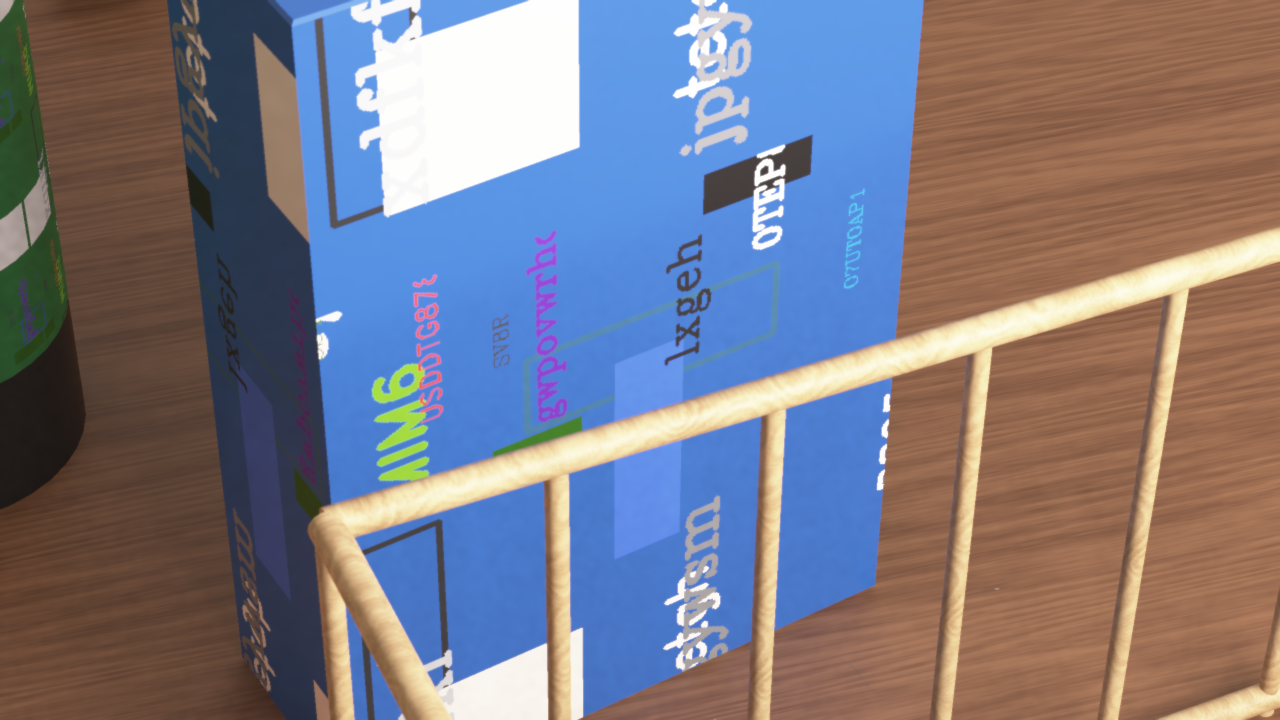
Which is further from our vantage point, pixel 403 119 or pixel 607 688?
pixel 607 688

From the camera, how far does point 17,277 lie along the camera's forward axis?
2.385ft

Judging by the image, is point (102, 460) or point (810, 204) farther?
point (102, 460)

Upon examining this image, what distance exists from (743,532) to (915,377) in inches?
4.73

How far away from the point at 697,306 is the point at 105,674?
0.597 feet

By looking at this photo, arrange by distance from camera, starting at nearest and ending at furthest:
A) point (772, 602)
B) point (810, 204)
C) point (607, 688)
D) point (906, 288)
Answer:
point (772, 602)
point (810, 204)
point (607, 688)
point (906, 288)

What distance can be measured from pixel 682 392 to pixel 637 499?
0.096 ft

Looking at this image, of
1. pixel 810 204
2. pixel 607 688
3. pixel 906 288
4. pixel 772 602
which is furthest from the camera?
pixel 906 288

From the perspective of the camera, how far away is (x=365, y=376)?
0.603 metres

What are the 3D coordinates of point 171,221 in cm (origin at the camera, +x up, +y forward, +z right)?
(4.0, 85.4, -13.5)

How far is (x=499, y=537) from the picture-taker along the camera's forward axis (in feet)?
2.147

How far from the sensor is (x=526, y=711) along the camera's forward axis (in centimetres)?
69.5

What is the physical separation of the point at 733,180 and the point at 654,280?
0.089ft

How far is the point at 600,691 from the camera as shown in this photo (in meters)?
0.707

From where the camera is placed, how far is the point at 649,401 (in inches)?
25.81

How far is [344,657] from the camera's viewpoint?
564 millimetres

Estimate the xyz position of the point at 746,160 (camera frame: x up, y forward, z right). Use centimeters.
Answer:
(4.2, 62.8, 2.2)

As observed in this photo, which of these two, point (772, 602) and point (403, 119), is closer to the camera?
point (403, 119)

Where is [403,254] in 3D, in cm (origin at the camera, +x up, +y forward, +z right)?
(2.1, 58.9, -4.7)

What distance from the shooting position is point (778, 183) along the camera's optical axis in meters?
0.638

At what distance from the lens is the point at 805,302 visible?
0.665 metres

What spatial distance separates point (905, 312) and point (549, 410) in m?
0.209

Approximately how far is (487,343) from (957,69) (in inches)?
13.20
